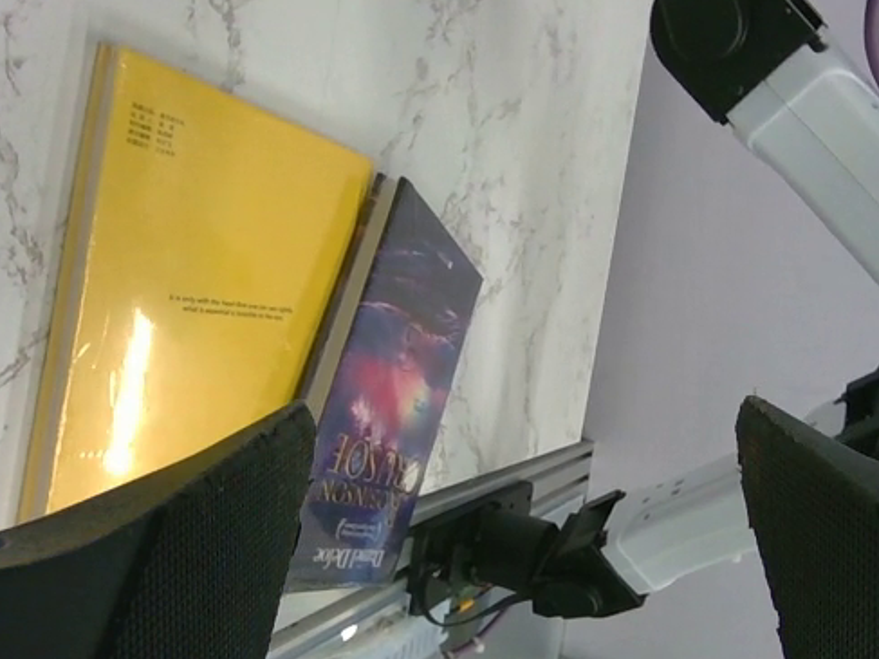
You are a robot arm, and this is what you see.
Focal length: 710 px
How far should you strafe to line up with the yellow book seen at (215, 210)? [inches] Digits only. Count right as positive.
-5.0
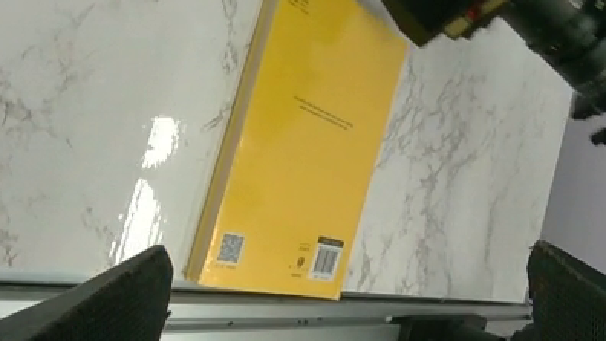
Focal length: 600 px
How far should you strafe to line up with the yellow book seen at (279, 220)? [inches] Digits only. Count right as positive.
-1.8
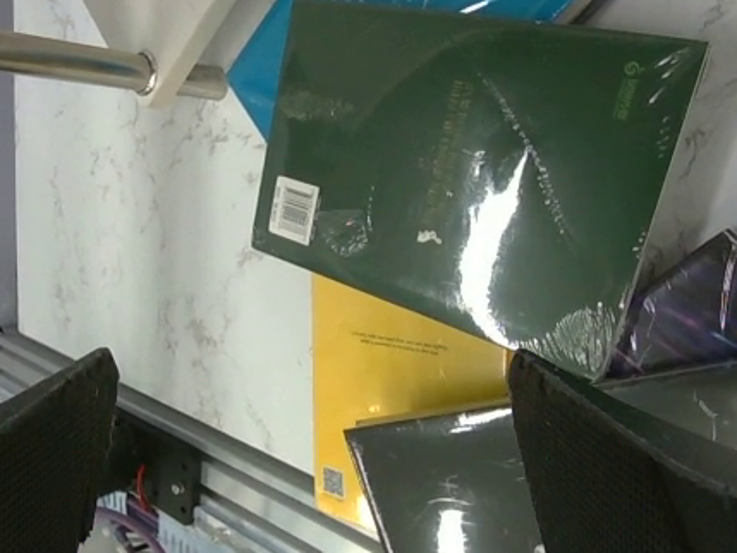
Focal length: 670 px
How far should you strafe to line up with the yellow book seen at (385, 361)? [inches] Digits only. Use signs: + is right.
+1.8
